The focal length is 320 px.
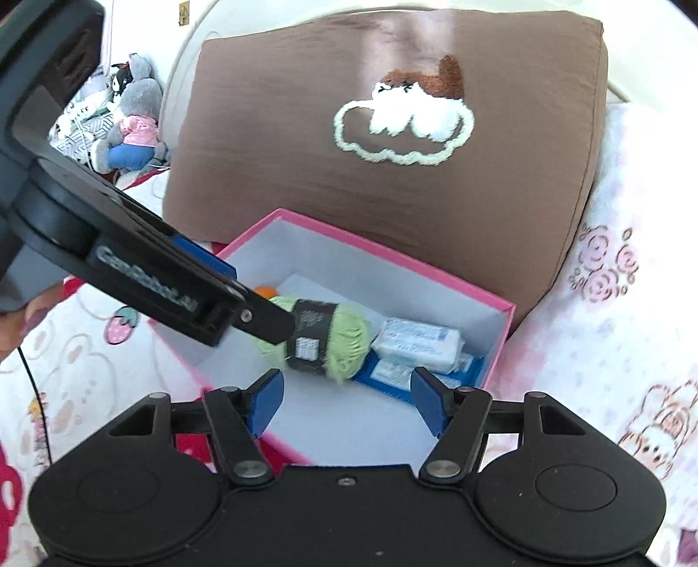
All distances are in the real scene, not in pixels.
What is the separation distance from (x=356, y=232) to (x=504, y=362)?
21.0cm

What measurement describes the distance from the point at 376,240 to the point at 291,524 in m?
0.317

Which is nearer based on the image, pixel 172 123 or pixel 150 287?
pixel 150 287

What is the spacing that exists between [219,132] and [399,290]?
1.116 feet

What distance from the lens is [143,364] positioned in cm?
36.1

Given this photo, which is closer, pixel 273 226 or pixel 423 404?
pixel 423 404

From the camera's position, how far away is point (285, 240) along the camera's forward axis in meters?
0.402

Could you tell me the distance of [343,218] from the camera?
349 millimetres

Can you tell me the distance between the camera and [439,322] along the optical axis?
0.334 meters

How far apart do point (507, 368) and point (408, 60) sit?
1.080 feet

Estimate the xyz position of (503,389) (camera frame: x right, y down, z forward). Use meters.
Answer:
(0.159, 0.087, 0.292)

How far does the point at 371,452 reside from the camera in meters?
0.294

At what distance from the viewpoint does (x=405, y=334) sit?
33.2 centimetres

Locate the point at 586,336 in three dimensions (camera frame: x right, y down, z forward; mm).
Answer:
(219, 30, 234)

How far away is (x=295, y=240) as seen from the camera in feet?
1.289

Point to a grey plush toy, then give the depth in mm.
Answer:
[131,126], 784 mm

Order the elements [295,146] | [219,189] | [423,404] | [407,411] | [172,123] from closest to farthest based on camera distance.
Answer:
[423,404]
[407,411]
[295,146]
[219,189]
[172,123]

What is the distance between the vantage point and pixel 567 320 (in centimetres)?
25.1
